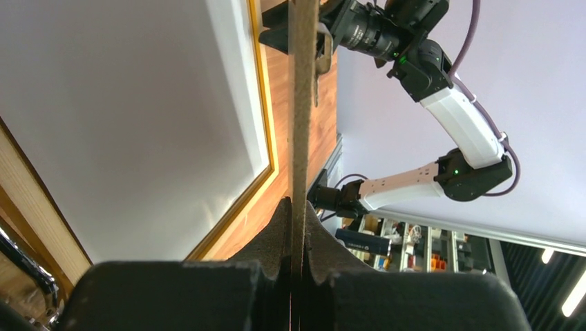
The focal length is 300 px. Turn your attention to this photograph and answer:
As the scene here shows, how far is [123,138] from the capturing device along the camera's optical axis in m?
0.256

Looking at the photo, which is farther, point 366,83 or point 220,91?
point 366,83

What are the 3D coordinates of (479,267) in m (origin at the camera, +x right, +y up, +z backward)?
(2.587, -1.417, -4.233)

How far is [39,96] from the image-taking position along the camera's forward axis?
0.194m

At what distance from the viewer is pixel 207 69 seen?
1.119ft

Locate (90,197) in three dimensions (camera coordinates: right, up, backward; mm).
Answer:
(-166, -23, -236)

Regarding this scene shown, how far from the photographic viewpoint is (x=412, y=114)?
3.038ft

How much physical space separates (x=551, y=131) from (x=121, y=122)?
3.318 feet

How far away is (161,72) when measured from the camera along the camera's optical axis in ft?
0.925

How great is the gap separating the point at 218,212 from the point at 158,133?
0.486 ft

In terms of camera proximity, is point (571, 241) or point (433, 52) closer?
point (433, 52)

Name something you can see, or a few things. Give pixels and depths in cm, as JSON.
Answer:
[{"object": "board", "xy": [301, 104], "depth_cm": 6.9}]

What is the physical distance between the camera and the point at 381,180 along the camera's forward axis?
70.1 cm

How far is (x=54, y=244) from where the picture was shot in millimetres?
215

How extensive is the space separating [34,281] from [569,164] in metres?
1.145

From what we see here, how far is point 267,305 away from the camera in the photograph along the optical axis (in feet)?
0.144

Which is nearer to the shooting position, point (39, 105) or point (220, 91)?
point (39, 105)

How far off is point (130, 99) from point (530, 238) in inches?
45.55
